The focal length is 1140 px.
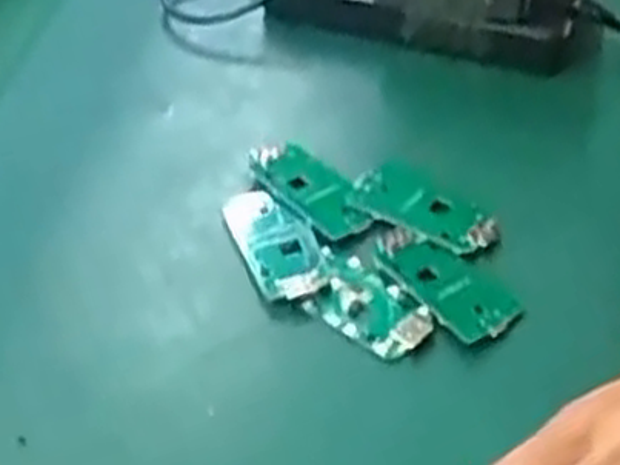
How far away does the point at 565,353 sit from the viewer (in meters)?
0.50

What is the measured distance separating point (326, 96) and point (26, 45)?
0.17 metres

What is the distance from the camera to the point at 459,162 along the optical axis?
0.51 m

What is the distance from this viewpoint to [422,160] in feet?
1.65

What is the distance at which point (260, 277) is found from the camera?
453 mm

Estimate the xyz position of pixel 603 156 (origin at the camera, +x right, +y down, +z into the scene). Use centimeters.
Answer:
(13.7, -3.6, 52.5)

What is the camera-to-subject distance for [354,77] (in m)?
0.56

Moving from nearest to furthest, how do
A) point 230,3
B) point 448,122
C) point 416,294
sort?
1. point 416,294
2. point 448,122
3. point 230,3

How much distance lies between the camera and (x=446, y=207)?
483mm

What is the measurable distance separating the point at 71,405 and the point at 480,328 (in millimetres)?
167

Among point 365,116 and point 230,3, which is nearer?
point 365,116

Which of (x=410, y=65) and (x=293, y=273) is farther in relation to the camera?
(x=410, y=65)

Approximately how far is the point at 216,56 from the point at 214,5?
0.03 m

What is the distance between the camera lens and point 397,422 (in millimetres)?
479

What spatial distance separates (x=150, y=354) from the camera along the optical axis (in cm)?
47.7

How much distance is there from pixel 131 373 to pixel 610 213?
22.4 centimetres

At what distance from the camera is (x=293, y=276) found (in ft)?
1.49

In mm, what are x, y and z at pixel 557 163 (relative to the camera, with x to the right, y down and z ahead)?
(113, -31, 517)

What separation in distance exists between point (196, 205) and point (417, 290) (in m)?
0.11

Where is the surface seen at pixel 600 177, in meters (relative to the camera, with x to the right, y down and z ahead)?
(0.134, -0.025, 0.520)

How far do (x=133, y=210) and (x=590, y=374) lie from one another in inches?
8.38

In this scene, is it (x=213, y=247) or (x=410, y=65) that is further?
(x=410, y=65)

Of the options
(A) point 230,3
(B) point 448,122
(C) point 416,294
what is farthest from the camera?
(A) point 230,3
